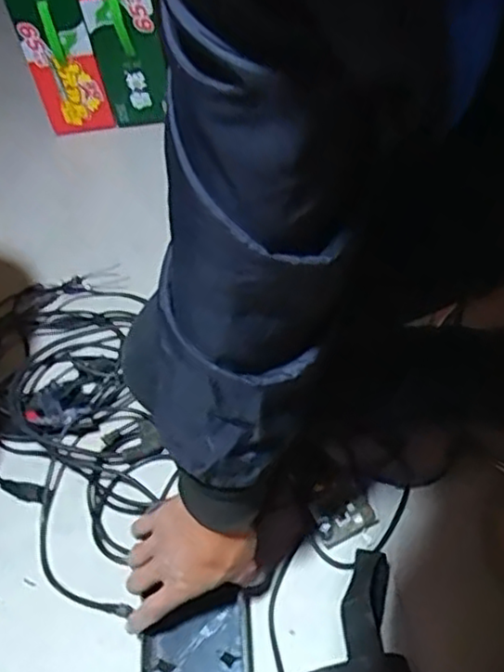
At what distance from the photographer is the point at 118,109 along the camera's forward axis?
130.3cm

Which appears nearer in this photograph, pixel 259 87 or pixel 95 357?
pixel 259 87

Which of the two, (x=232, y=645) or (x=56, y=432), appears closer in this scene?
(x=232, y=645)

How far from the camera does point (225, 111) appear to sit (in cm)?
29.8

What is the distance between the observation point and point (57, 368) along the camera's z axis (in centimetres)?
91.9

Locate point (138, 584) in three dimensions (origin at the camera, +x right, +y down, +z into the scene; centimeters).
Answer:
(-10.8, 23.8, 65.2)

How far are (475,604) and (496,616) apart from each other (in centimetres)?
2.3

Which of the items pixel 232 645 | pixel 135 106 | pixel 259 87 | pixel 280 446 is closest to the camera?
pixel 259 87

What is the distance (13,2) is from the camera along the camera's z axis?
3.737ft

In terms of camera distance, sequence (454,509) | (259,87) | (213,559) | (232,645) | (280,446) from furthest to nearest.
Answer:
(454,509), (232,645), (213,559), (280,446), (259,87)

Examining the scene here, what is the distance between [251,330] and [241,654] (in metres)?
0.392

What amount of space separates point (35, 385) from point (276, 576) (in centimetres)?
40.9

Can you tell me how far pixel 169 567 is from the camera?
0.610 meters

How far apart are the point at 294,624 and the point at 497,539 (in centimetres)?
22.5

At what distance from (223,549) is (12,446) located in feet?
1.303

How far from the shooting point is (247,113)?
297 millimetres

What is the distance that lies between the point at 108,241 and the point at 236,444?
3.010ft

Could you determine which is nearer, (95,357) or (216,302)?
(216,302)

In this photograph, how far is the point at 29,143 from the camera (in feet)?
4.652

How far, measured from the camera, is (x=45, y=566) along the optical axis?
2.451 feet

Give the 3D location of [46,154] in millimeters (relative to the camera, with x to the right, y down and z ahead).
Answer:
(-418, -371, 1403)

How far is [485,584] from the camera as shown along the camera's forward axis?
2.172 ft

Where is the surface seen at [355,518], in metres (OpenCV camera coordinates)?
(0.112, 0.196, 0.718)
